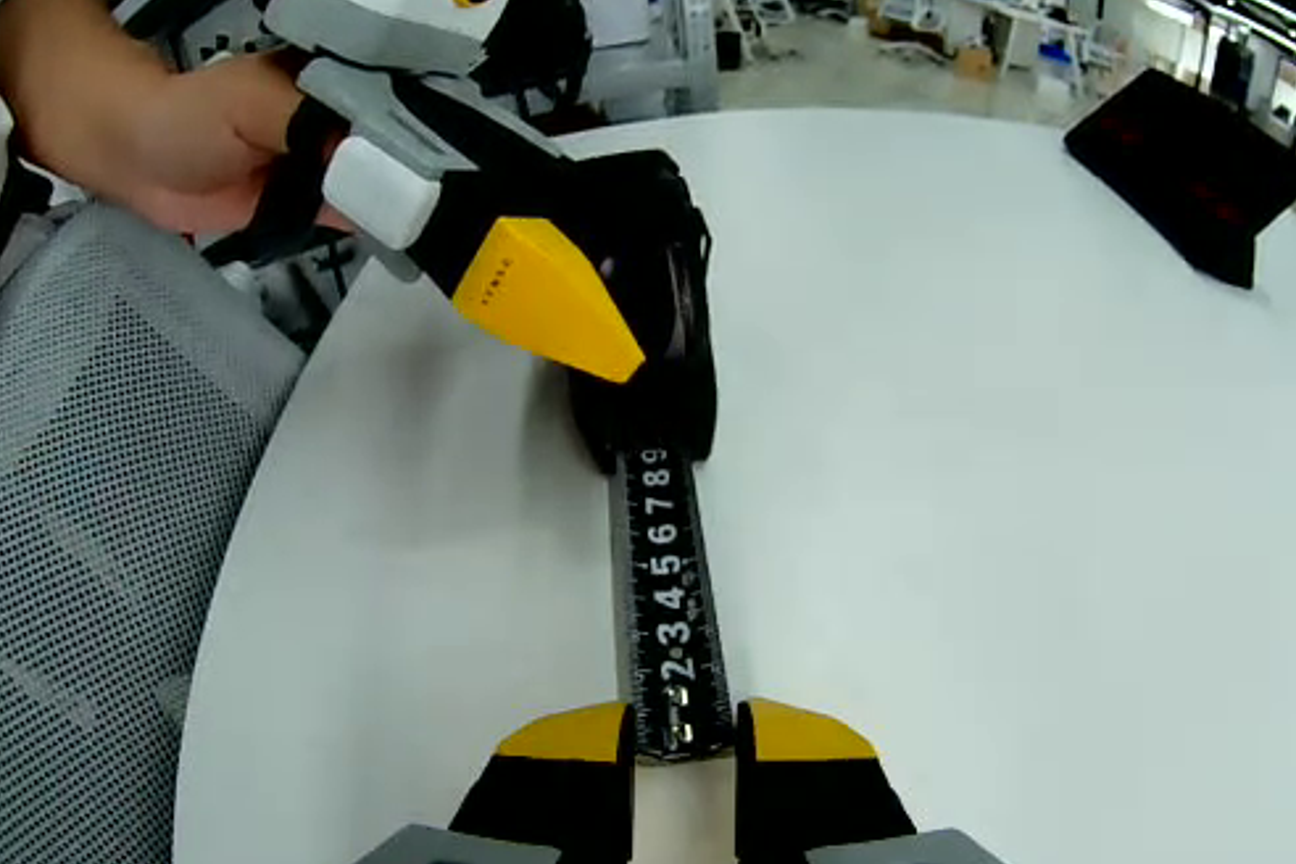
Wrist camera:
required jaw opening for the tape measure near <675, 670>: 2.1 cm.
